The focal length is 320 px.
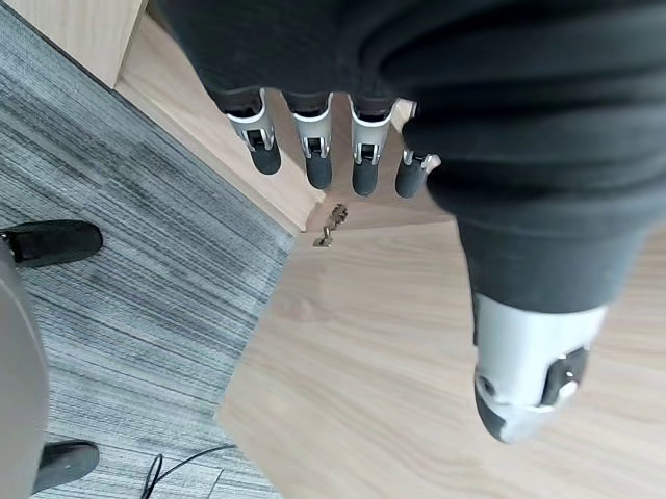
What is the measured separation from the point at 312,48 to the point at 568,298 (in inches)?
2.77

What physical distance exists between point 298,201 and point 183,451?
55.5 cm

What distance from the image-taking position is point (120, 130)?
55.5 centimetres

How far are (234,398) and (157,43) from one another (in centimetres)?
64.3

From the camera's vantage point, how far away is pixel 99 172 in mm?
539

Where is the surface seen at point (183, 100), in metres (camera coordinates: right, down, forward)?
(-0.265, -0.284, 0.556)

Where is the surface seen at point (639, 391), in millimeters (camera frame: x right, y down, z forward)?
(254, 105, 275)

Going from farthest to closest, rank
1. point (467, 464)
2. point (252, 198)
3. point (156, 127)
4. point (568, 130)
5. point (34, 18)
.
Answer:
point (252, 198) → point (156, 127) → point (34, 18) → point (467, 464) → point (568, 130)

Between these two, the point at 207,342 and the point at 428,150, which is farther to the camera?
the point at 207,342

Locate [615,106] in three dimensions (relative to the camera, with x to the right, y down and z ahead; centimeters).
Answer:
(3.8, -2.2, 4.5)

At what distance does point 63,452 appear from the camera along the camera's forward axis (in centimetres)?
50.4

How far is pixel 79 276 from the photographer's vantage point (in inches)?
20.69

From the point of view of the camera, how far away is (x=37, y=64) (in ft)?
1.580

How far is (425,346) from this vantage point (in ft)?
1.376

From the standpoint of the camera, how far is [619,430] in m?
0.274

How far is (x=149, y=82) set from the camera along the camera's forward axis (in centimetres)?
52.1

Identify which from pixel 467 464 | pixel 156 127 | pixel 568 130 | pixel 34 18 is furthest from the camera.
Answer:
pixel 156 127

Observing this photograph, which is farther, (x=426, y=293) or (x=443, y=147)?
(x=426, y=293)

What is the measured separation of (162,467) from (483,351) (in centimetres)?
73.7

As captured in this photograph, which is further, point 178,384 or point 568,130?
point 178,384

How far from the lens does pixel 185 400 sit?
2.094ft

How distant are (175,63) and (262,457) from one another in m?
0.668

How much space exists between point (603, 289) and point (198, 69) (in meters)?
0.103
